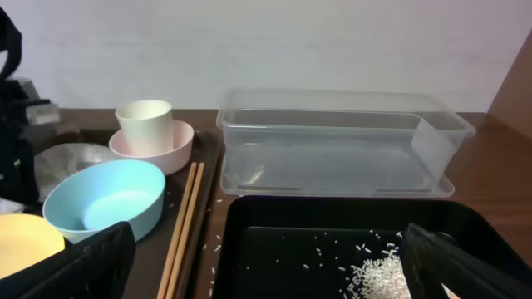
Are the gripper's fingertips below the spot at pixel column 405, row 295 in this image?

No.

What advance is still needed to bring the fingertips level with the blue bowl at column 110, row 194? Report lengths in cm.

Approximately 21.2 centimetres.

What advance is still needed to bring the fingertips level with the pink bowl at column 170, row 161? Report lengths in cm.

Approximately 26.6 centimetres.

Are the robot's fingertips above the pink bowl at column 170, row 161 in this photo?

No.

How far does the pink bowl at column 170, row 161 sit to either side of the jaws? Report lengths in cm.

Around 13.3 centimetres left.

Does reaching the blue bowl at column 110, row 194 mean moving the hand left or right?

Hmm, left.

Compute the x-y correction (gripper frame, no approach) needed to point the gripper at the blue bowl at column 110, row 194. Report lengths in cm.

Go 19.7 centimetres left and 12.5 centimetres down.

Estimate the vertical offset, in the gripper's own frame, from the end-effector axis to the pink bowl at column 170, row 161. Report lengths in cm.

Move the gripper 10.4 centimetres down.

